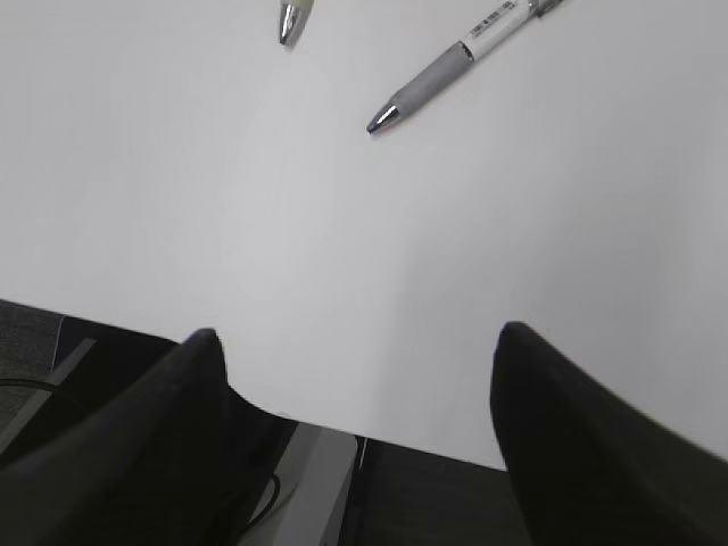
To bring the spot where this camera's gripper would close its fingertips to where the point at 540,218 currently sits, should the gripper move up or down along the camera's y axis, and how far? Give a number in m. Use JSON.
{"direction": "up", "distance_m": 0.040}

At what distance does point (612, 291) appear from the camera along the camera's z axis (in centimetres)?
24.6

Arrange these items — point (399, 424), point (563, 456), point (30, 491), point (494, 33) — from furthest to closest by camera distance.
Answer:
point (399, 424)
point (494, 33)
point (563, 456)
point (30, 491)

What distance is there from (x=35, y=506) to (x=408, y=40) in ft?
0.74

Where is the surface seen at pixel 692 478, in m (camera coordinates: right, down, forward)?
(0.039, 0.027, 0.067)

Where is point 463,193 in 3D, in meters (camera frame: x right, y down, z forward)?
(0.043, -0.026, 0.248)

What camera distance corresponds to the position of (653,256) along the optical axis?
0.24 meters

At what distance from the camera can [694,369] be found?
247mm

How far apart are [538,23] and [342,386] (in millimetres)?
182

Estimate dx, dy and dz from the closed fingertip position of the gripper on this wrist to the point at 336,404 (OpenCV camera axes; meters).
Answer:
(-0.013, 0.046, 0.139)

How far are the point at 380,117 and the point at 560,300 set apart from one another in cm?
11.3

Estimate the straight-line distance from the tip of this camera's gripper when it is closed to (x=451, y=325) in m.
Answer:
0.14

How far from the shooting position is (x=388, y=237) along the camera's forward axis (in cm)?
25.1

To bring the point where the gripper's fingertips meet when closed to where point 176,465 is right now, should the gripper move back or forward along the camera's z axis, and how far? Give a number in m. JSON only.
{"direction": "back", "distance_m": 0.028}

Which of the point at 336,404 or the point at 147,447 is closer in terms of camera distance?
the point at 147,447

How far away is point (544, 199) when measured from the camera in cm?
24.5

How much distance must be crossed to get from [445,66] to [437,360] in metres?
0.13

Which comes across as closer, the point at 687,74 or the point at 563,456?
the point at 563,456

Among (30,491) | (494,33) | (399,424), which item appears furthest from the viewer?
(399,424)

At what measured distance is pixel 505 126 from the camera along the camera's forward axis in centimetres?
24.4

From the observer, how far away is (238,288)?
25.9cm

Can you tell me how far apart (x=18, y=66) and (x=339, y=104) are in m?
0.15

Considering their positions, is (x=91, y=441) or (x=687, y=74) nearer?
(x=91, y=441)

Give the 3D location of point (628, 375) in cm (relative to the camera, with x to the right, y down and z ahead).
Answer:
(11.6, 5.5, 24.9)

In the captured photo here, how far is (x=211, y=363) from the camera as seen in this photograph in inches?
4.27

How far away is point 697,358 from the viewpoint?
0.808 feet
